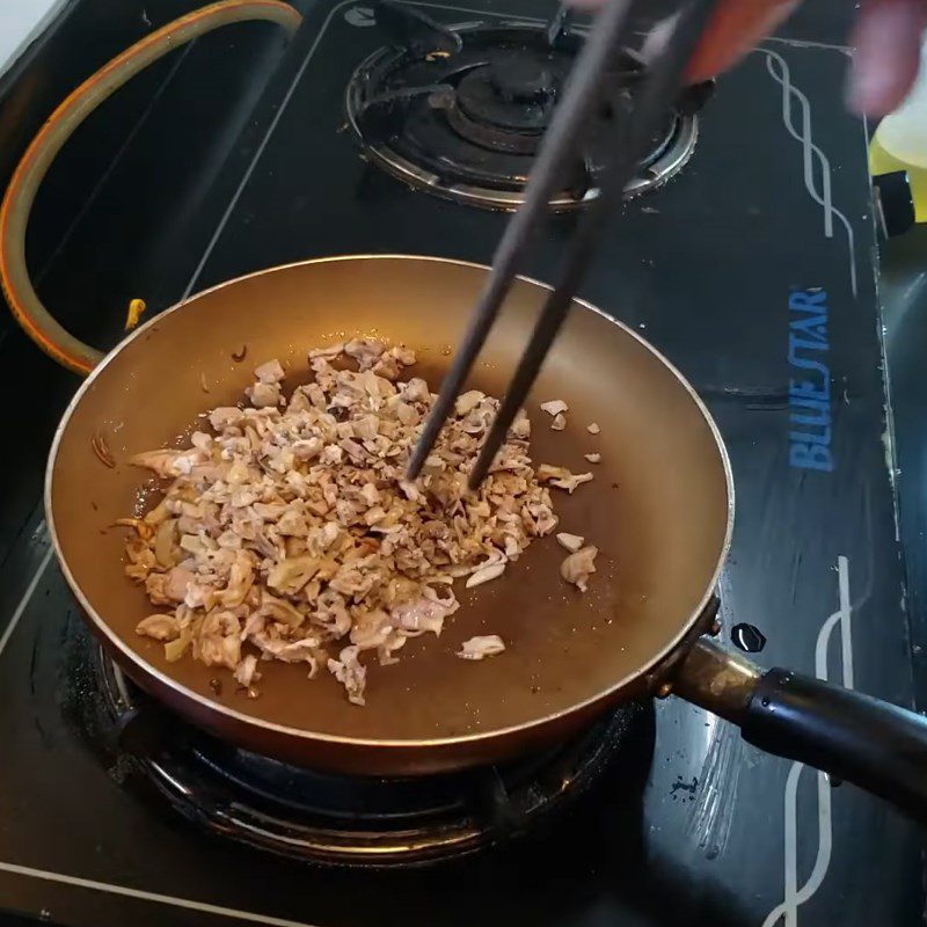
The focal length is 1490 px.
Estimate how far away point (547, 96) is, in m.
0.788
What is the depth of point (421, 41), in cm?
83.7
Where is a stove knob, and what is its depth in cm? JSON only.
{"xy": [893, 203], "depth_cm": 79.3}
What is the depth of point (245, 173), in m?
0.770
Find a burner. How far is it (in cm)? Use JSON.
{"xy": [340, 798], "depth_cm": 54.6}
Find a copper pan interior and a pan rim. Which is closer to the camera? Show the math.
Copper pan interior: pixel (531, 600), depth ≈ 58.2 cm
Pan rim: pixel (373, 741), depth ≈ 48.7 cm
Compare the depths: 48.7 < 58.2
Closer to the camera: pan rim
